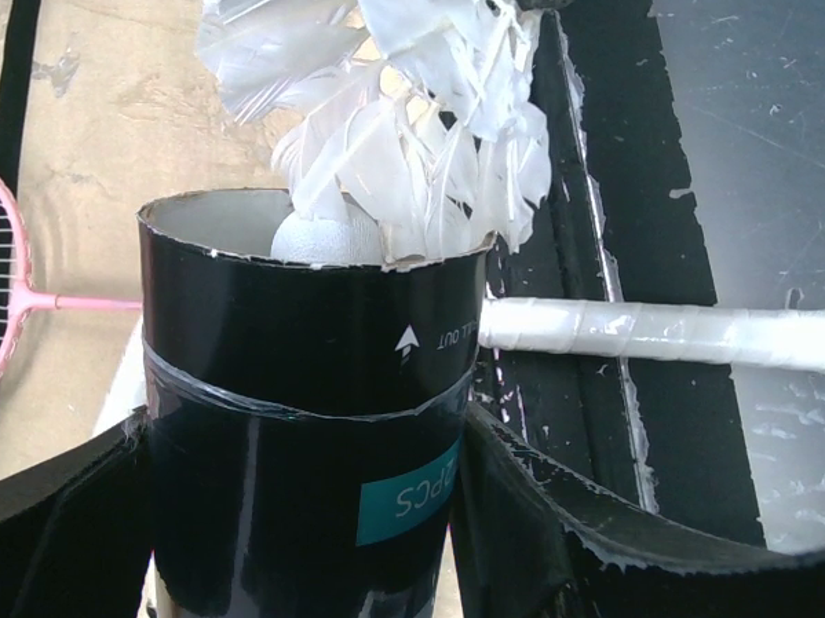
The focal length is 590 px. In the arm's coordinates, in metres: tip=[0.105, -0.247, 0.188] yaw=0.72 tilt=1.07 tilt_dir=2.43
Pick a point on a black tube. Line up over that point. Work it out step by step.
Black tube: pixel (310, 380)
Spot straight below the gripper: (320, 416)
Offset right in the picture: about 0.015 m
Offset up in the picture: about 0.002 m
Picture right, in the arm's axes = (cos(yaw), sin(yaw)) = (cos(0.72), sin(0.72)) = (0.752, 0.659)
Picture up, in the arm's axes = (-sin(yaw), cos(yaw)) = (-0.659, 0.752)
Move = offset right * picture right + offset up * picture up = 0.015 * (0.752, 0.659) + 0.002 * (-0.659, 0.752) = (0.010, 0.011) m
New position = tip + move = (0.105, -0.247) + (0.010, 0.011) = (0.115, -0.236) m
Length of the move = sqrt(0.010^2 + 0.011^2) = 0.015 m
Already lined up (within 0.02 m)? 0.015 < 0.02, so yes
